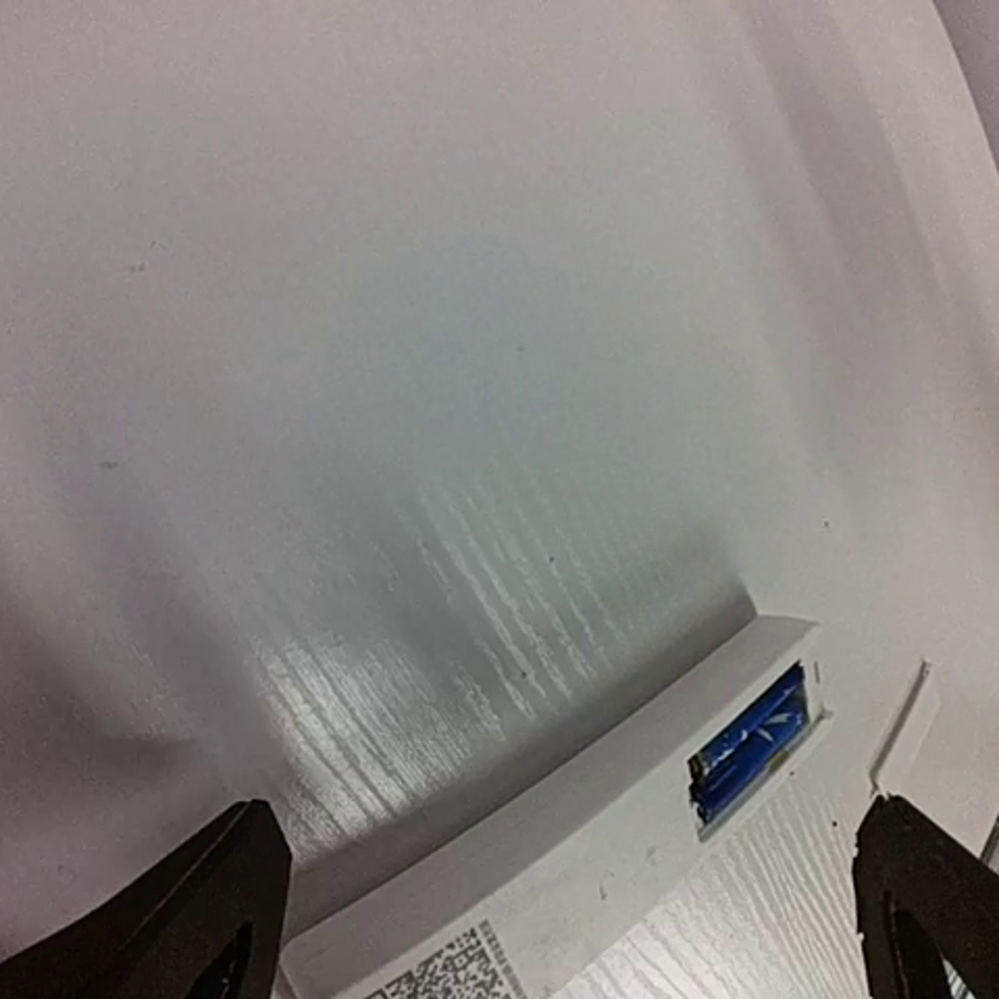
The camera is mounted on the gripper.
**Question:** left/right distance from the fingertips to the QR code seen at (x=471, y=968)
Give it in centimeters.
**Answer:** 1.7 cm left.

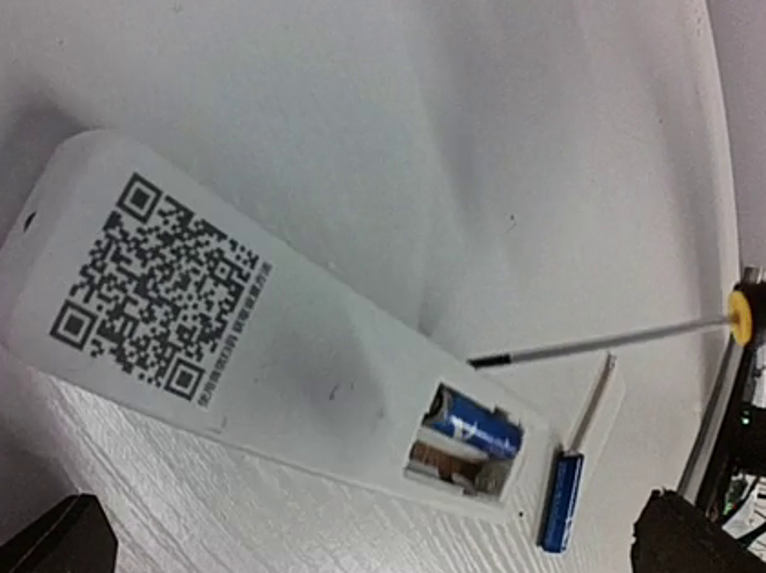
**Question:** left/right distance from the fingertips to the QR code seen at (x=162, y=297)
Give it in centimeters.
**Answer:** 2.9 cm left.

